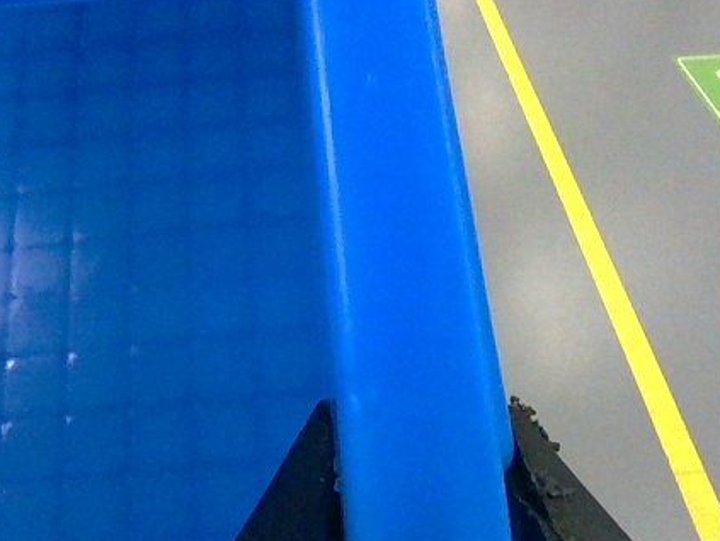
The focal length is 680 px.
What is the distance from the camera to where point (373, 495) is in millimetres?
69

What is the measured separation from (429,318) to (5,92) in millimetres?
247

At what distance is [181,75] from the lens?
261 millimetres

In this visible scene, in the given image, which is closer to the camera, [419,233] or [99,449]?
[419,233]

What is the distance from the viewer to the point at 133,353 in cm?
23.0

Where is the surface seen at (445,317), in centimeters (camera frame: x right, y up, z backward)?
(0.9, -0.5, -7.3)

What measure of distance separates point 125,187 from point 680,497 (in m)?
1.202

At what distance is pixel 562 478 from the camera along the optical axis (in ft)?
0.247

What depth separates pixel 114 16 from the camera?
0.267 metres

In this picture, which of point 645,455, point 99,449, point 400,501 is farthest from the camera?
point 645,455

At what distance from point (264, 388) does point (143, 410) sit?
40mm

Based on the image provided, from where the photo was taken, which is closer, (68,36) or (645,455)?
(68,36)

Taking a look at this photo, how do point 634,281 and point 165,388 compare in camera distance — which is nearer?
point 165,388

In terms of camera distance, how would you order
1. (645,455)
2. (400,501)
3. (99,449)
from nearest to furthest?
(400,501), (99,449), (645,455)

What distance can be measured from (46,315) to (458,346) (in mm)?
201

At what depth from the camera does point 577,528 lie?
0.071m

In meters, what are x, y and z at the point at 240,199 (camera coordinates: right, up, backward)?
(-0.044, 0.026, -0.248)

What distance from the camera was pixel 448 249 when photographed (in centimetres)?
7.4

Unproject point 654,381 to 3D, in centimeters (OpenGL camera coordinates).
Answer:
(55.4, -21.1, -129.6)

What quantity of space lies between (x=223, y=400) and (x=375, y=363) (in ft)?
0.536

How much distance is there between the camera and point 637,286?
1.419 m

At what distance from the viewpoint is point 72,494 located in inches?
8.48
